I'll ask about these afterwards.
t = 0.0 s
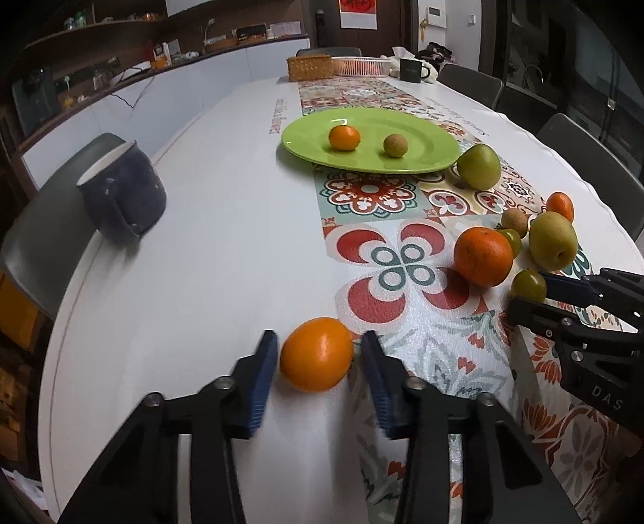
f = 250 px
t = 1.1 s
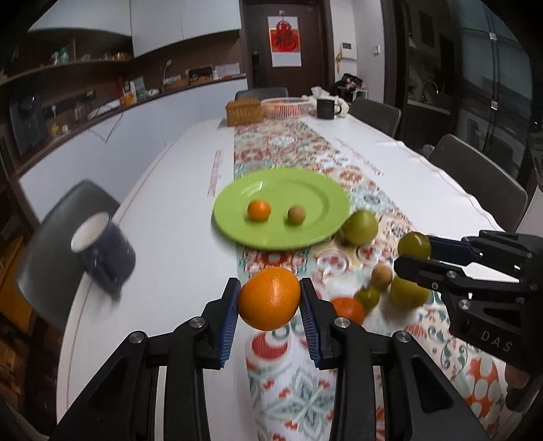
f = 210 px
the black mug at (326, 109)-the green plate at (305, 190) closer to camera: The green plate.
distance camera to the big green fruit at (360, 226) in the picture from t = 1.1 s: 0.245 m.
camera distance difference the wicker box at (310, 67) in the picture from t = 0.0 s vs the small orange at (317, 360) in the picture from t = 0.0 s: 0.538 m.
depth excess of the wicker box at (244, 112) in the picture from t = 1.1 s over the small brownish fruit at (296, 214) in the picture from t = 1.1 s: 0.503 m.
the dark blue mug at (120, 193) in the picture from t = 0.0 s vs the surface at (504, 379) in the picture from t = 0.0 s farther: The dark blue mug at (120, 193) in the picture from t = 0.0 s.
